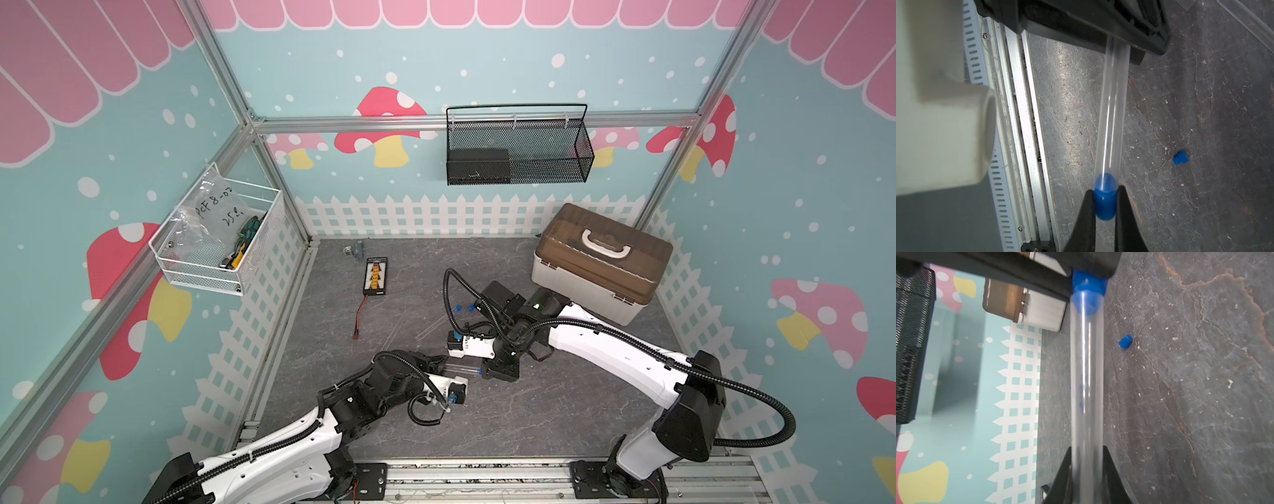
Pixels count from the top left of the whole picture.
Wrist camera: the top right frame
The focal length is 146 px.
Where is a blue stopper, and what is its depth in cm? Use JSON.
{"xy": [1105, 204], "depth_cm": 8.2}
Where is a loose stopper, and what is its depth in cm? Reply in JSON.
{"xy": [1180, 158], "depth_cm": 23.2}
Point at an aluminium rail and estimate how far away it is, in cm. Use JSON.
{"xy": [1022, 126], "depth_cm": 27.5}
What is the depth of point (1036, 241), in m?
0.295
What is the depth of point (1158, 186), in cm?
25.1
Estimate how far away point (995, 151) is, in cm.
28.6
